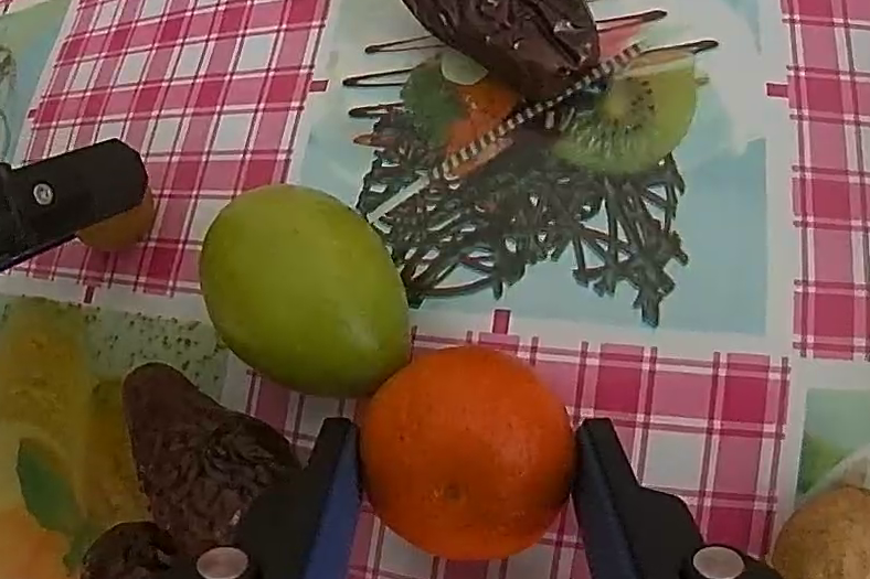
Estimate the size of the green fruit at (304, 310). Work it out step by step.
Real size ≈ 4.0 cm
Endpoints: (304, 188), (304, 392)
Size in pixels = 392 − 188 = 204 px
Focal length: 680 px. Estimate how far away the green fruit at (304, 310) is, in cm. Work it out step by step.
Depth = focal length × real size ÷ size in pixels = 680 × 4.0 ÷ 204 = 13.3 cm
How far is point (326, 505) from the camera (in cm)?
9.0
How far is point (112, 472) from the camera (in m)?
0.159
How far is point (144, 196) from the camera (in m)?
0.168
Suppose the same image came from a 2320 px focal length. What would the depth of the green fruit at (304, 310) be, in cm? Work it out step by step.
Depth = focal length × real size ÷ size in pixels = 2320 × 4.0 ÷ 204 = 45.5 cm
